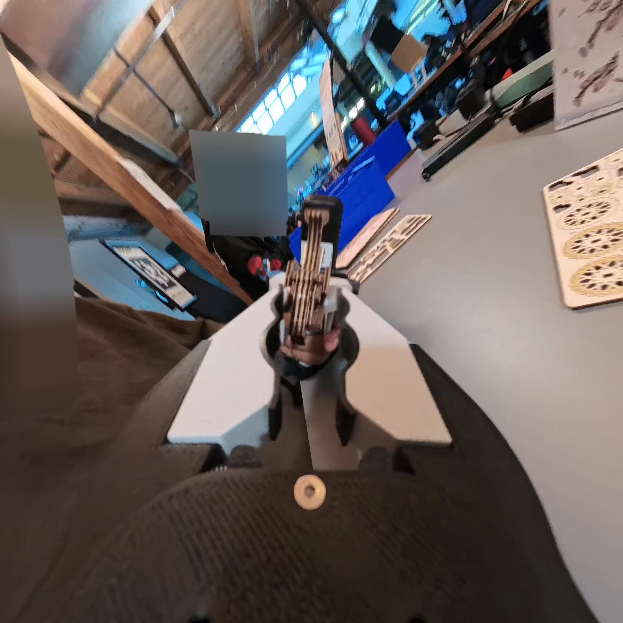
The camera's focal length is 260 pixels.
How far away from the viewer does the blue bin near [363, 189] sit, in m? Approximately 0.613 metres.
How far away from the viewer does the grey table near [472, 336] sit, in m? Approximately 0.198 metres.
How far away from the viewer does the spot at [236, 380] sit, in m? Approximately 0.078 metres.
